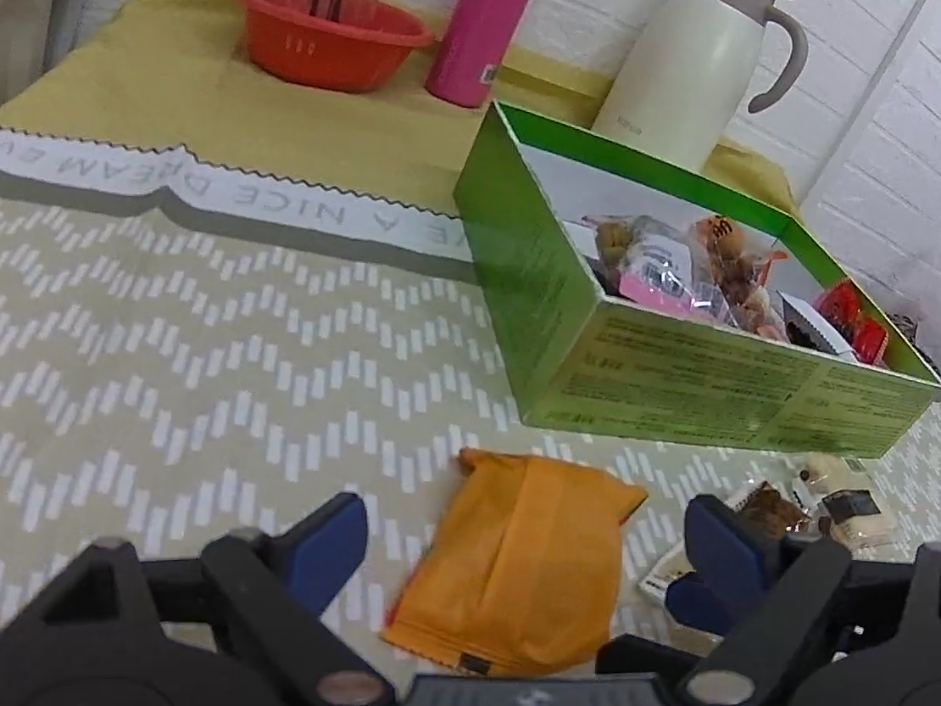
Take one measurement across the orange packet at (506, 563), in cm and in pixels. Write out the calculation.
True size ≈ 6.3 cm
Opposite edges: (431, 542), (618, 595)
Size in pixels = sqrt((618 - 431)^2 + (595 - 542)^2) = 194 px
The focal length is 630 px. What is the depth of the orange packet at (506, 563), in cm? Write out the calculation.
Distance = focal length * true size / size in pixels = 630 * 6.3 / 194 = 20.5 cm
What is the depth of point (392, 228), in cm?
34.9
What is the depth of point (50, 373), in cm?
17.6
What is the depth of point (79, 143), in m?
0.28
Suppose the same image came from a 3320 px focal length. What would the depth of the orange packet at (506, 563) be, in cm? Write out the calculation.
Distance = focal length * true size / size in pixels = 3320 * 6.3 / 194 = 107.8 cm
